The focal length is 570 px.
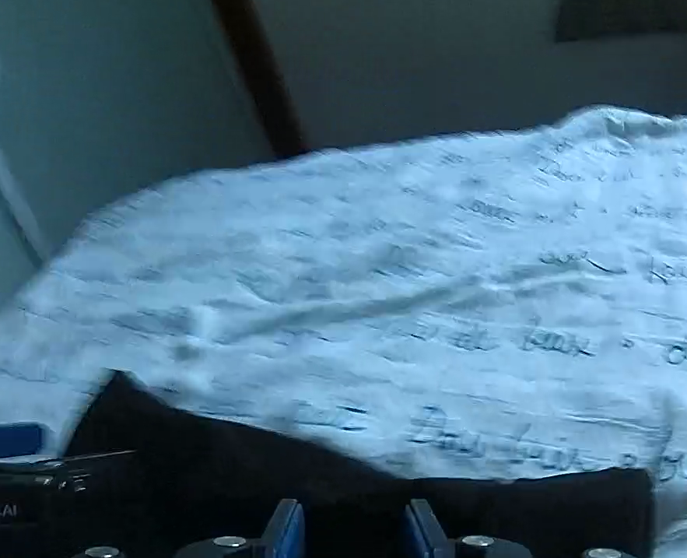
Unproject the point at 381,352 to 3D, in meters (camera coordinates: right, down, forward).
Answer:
(0.018, 0.035, 0.277)

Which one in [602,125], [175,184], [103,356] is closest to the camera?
[103,356]

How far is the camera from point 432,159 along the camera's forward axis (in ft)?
1.619

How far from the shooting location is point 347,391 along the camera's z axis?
0.857ft

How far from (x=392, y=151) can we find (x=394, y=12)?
83.2cm

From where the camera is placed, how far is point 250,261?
1.394 feet

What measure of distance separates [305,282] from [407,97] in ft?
3.490

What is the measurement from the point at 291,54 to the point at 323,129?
216 millimetres

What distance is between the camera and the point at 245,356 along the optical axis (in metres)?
0.318

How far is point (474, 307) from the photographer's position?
11.07 inches

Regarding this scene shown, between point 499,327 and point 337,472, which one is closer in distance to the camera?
point 337,472

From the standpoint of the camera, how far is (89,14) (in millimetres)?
1034

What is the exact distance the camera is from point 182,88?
126.4cm

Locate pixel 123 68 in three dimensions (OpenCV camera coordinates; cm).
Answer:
(-46.0, -45.9, 111.2)

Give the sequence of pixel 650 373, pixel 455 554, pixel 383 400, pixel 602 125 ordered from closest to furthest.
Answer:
pixel 455 554 < pixel 650 373 < pixel 383 400 < pixel 602 125

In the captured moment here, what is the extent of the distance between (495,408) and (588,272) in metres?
0.098

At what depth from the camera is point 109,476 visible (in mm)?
203

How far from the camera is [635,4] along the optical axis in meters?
0.946

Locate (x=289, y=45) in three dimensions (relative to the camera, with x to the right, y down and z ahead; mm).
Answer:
(-137, -599, 1389)

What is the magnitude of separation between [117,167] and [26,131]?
0.223 m

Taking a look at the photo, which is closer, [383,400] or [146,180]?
[383,400]

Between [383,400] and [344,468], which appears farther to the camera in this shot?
[383,400]

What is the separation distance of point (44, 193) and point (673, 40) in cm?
121.5
